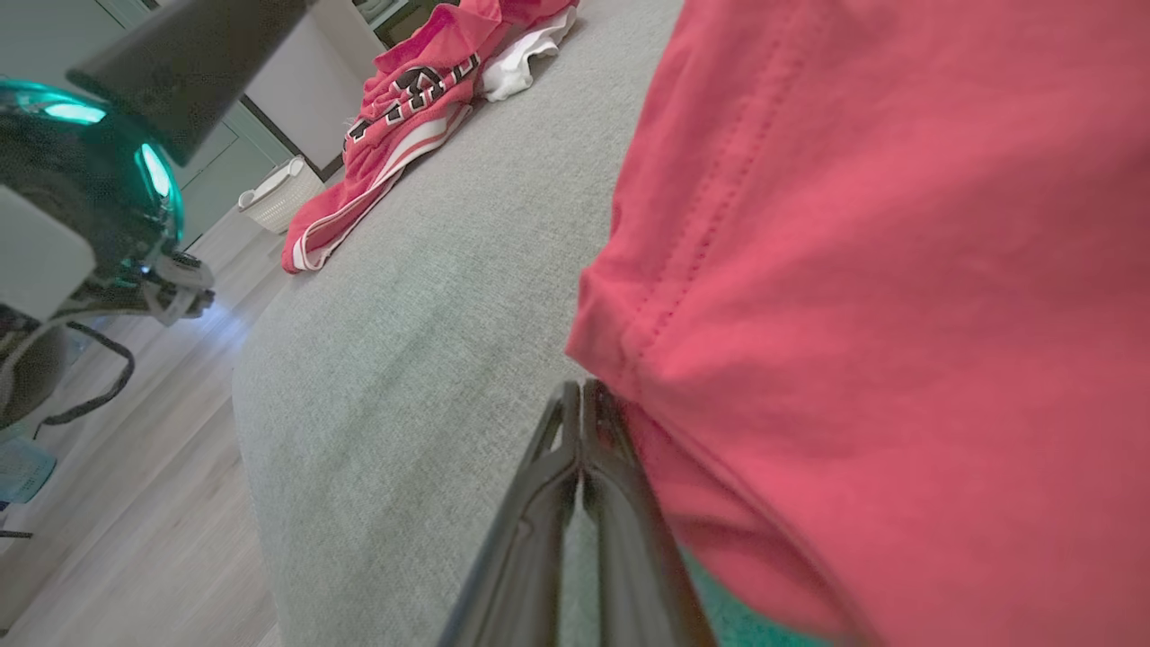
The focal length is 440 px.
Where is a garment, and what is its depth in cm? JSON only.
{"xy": [420, 86], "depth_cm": 31.2}
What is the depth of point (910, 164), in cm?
6.4
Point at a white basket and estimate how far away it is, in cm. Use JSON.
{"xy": [289, 187], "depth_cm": 159.0}
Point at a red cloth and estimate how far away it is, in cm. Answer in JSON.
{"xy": [864, 315], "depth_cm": 6.4}
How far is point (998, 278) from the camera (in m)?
0.061
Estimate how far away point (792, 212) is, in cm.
7.2
